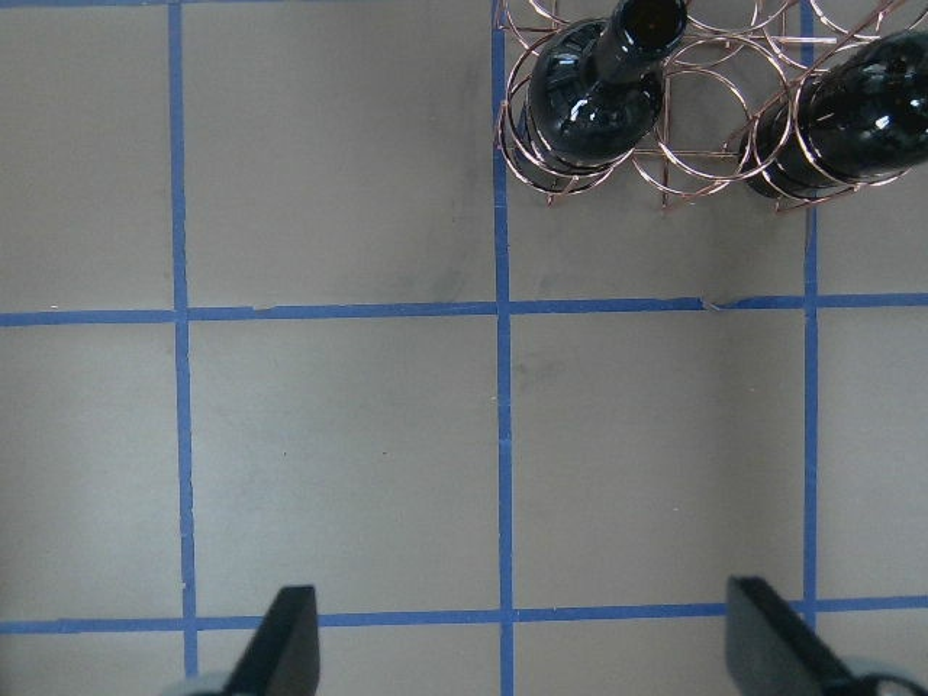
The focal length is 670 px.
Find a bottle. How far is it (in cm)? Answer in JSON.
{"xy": [862, 116], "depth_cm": 35.5}
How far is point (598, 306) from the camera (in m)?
0.51
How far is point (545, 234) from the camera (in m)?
0.51
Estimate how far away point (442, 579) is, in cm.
52.0
